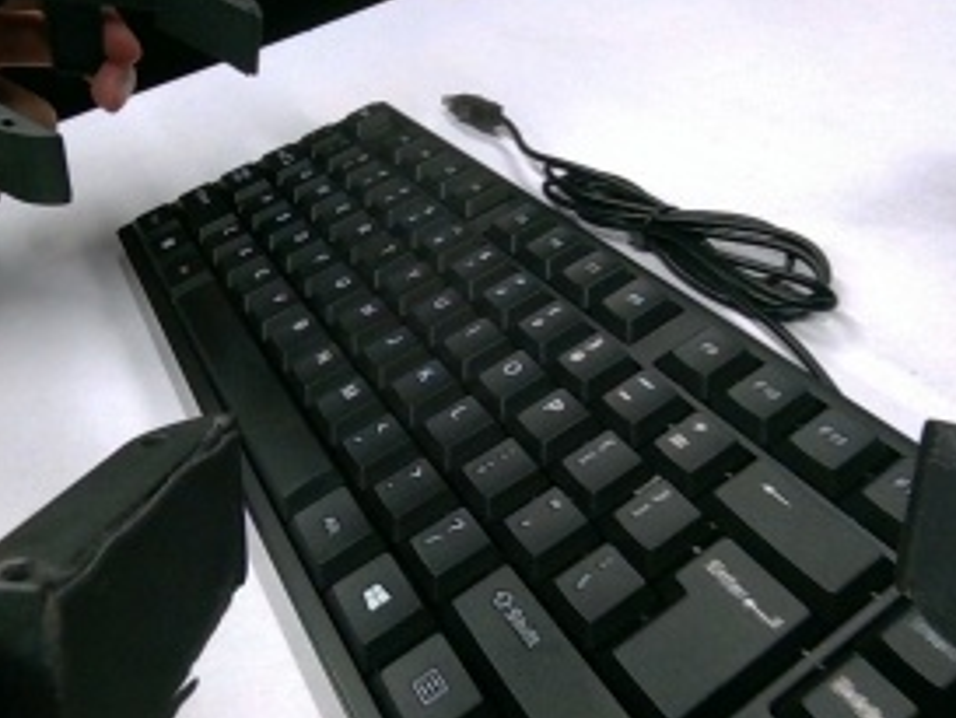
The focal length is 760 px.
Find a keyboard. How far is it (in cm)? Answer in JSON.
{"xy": [579, 502], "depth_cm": 17.1}
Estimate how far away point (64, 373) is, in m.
0.271
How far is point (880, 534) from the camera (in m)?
0.150
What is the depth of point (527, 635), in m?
0.148
